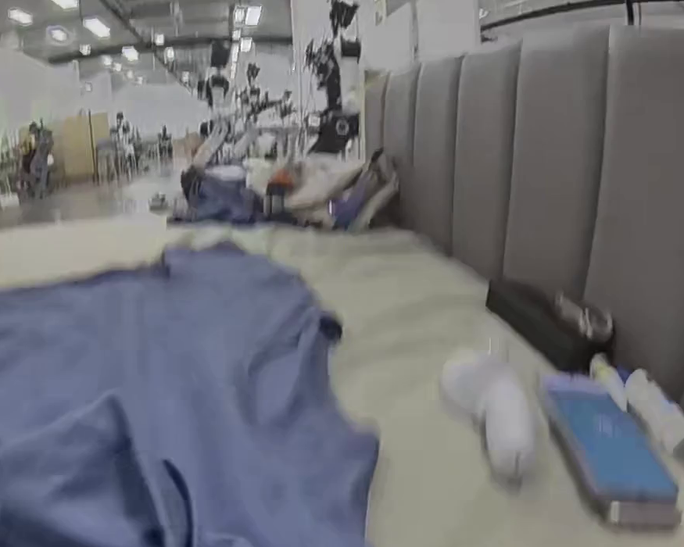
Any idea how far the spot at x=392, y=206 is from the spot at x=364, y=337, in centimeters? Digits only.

58.2

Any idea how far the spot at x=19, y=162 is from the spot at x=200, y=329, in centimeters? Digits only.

710.5

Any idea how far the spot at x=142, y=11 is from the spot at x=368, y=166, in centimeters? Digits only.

735.5

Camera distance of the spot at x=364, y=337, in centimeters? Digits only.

42.4

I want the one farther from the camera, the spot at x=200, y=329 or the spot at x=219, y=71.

spot at x=219, y=71

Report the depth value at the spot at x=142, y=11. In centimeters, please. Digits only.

621.8

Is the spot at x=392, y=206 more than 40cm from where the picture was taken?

yes

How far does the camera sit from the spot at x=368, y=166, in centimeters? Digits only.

96.7

